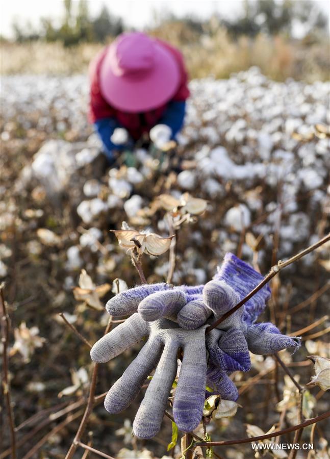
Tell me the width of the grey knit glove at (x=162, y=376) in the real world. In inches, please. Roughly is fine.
4 inches

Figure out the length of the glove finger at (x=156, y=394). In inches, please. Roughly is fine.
3 inches

